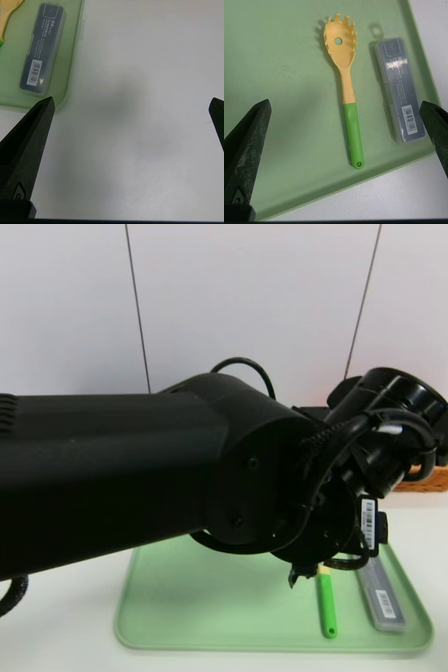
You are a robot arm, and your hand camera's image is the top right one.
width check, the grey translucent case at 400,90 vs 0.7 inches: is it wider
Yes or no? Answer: Yes
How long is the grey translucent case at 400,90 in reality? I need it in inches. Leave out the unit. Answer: 4.9
